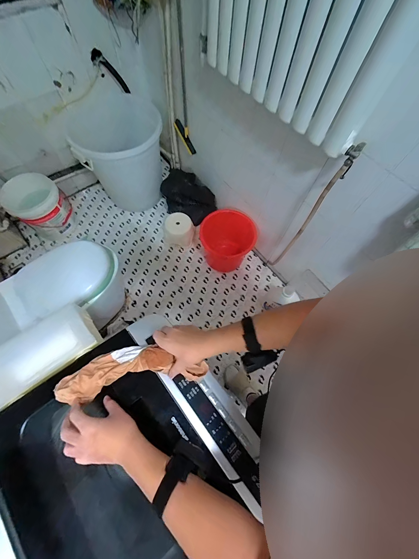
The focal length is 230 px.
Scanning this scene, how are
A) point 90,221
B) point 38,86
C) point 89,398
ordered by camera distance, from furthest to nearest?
1. point 90,221
2. point 38,86
3. point 89,398

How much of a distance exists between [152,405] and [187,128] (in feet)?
5.120

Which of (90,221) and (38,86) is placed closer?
(38,86)

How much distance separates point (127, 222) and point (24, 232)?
2.398 feet

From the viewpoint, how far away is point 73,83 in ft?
4.293

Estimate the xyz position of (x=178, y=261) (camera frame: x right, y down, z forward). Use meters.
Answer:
(-0.215, -0.125, 1.592)

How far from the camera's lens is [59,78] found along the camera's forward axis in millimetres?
1264

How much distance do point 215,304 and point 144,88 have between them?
4.631ft

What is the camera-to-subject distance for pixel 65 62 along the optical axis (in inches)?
48.21

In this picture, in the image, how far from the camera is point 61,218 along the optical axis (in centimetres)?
151.9

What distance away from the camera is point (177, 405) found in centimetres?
51.7

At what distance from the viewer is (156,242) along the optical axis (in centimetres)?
164.5

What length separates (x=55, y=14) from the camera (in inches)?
42.93

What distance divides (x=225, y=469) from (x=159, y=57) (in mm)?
1798

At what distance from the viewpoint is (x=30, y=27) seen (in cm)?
107.9

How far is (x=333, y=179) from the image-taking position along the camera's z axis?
771 mm

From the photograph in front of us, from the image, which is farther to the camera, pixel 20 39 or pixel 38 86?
pixel 38 86

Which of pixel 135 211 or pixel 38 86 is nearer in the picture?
pixel 38 86

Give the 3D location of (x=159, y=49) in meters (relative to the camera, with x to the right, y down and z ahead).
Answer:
(-0.269, -1.224, 1.204)

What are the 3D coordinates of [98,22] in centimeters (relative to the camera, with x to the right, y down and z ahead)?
(-59.0, -137.0, 120.8)

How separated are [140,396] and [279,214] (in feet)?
3.534

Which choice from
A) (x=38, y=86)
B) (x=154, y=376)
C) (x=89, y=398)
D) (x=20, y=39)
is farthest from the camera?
(x=38, y=86)

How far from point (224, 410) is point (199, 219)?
1365 mm
